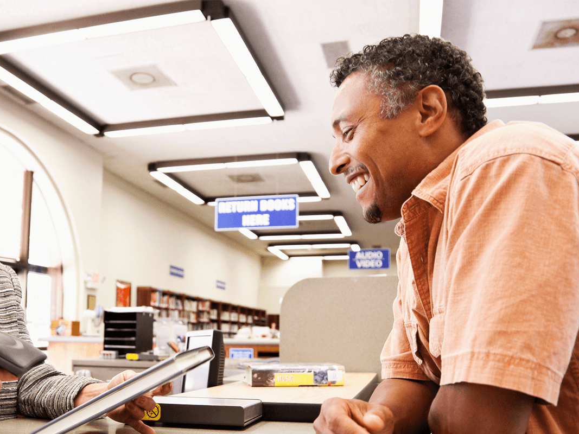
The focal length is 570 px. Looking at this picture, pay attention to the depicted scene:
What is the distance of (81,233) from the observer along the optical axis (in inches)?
300

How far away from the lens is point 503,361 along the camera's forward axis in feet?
2.04

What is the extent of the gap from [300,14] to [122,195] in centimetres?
579

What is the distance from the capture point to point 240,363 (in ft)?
13.4

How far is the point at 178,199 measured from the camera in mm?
11034

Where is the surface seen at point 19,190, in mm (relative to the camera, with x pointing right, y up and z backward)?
(-3355, 328, -6805)

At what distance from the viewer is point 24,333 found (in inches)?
60.8

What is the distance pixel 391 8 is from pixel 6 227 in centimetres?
511

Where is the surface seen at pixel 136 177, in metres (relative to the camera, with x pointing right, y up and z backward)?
(-2.58, 0.67, -9.38)

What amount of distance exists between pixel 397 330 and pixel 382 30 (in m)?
4.15

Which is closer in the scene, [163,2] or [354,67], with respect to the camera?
[354,67]

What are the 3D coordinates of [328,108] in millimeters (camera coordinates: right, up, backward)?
(442, 1248, -6618)

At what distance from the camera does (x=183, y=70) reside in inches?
219

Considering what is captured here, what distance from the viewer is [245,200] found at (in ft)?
24.8

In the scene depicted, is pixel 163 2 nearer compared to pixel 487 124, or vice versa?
pixel 487 124

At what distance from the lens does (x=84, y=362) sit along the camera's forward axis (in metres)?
3.88

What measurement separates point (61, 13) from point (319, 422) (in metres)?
4.65

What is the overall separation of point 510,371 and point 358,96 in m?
0.59

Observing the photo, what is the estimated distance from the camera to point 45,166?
683 centimetres

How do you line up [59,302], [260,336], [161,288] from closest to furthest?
[59,302] → [260,336] → [161,288]

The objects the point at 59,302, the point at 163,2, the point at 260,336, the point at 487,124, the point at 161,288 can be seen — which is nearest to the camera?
the point at 487,124

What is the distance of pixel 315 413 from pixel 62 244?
7049mm
